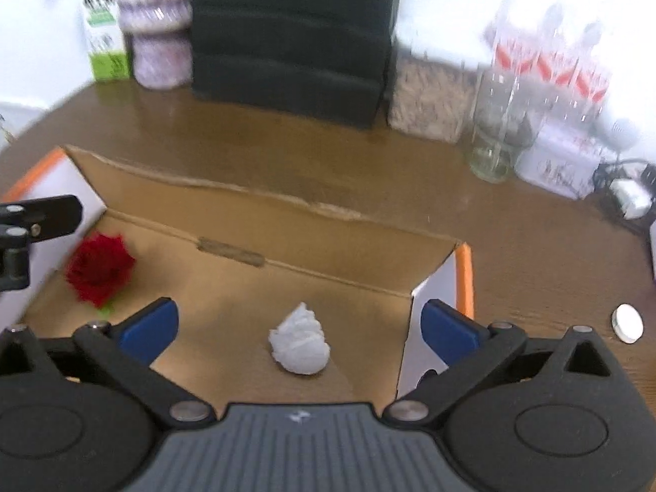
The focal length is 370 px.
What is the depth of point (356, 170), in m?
0.390
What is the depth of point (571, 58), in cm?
35.5
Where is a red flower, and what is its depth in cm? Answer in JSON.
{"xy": [100, 266], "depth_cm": 24.4}
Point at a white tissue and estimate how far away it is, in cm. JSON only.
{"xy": [301, 350], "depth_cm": 22.1}
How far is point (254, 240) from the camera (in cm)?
27.5
